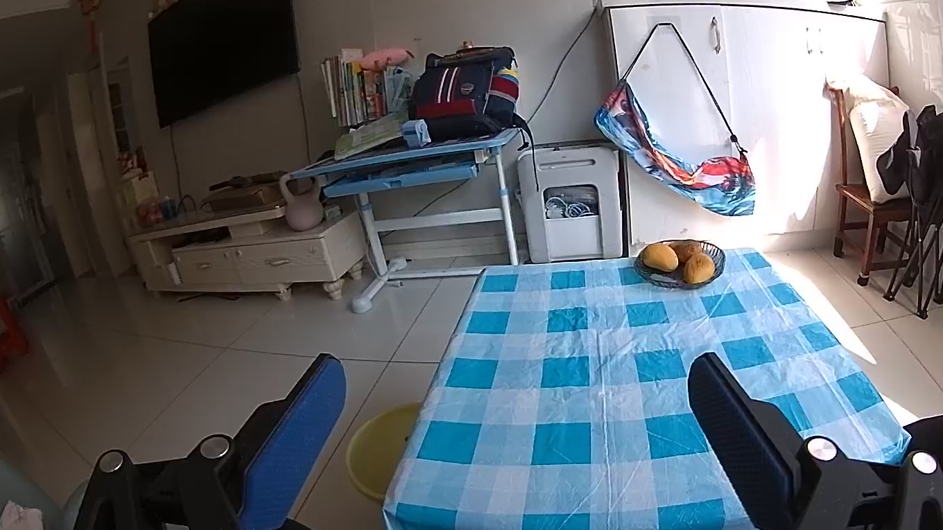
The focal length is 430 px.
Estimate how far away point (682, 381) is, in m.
0.42
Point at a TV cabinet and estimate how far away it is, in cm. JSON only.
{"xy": [254, 253], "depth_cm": 165.5}
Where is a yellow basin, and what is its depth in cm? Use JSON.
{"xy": [378, 447], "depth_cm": 66.2}
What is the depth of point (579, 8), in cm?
148.5
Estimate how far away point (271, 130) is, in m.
1.85
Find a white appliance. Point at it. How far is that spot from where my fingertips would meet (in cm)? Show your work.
Where the fingertips would meet: at (513, 349), depth ≈ 13.1 cm
White appliance: at (573, 204), depth ≈ 156.3 cm
Ahead = object depth − fingertip depth = 156.3 − 13.1 = 143.2 cm
Right of the fingertips ≈ 21.6 cm
Down from the fingertips ≈ -15.7 cm
Straight-line distance = √(ahead² + right² + down²) = √(143.2² + 21.6² + (-15.7)²) = 145.7 cm
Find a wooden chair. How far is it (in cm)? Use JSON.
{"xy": [871, 204], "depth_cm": 108.1}
